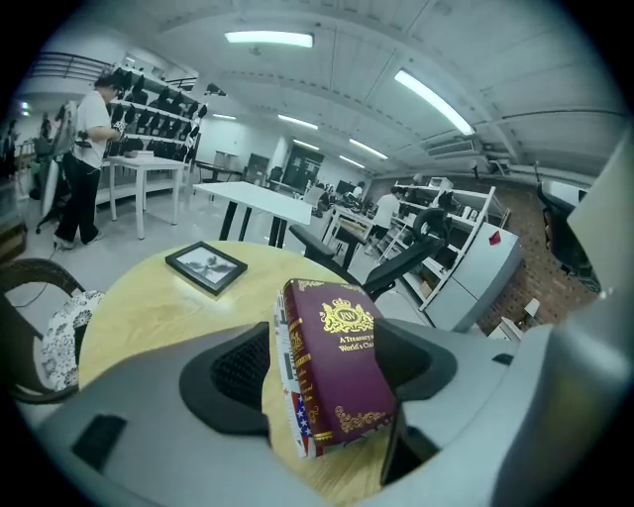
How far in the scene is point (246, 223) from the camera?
50.67 inches

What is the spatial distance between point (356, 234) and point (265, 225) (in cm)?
219.0

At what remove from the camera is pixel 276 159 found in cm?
452.8

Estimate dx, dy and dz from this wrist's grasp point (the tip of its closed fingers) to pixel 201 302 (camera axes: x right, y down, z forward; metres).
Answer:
(-0.218, 0.039, 0.112)

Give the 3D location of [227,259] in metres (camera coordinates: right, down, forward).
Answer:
(-0.223, 0.021, 0.334)

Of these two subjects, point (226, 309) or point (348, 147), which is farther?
point (348, 147)

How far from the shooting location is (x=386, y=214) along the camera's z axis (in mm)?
2927

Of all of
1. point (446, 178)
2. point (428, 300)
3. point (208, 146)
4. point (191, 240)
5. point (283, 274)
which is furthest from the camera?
point (208, 146)

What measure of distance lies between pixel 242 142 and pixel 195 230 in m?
4.067

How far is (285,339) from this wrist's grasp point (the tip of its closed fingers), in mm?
134

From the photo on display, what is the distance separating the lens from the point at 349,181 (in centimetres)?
529.0

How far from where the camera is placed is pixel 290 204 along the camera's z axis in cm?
109.7

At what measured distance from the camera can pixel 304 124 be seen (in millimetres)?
3513

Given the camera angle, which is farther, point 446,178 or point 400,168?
point 400,168

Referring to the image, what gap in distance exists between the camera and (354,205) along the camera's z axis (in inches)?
85.77

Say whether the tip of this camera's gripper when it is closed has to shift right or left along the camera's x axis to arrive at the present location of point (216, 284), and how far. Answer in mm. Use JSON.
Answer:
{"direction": "left", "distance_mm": 208}

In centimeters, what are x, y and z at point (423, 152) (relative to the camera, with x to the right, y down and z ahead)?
(263.7, -248.2, 292.6)

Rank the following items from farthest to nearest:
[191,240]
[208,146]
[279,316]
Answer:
[208,146]
[191,240]
[279,316]

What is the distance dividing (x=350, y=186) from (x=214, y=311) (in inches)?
220.70

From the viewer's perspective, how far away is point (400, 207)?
338.9 centimetres

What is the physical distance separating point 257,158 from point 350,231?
4867 mm

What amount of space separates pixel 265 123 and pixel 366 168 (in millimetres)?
3811

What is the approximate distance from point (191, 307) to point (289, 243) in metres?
2.303

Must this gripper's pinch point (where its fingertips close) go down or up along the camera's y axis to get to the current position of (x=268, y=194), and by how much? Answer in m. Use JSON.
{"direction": "up", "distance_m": 0.511}

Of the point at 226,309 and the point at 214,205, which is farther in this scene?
the point at 214,205

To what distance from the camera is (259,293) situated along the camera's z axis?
30.5 centimetres

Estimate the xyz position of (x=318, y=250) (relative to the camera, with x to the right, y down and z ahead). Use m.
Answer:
(-0.001, -0.005, 0.609)
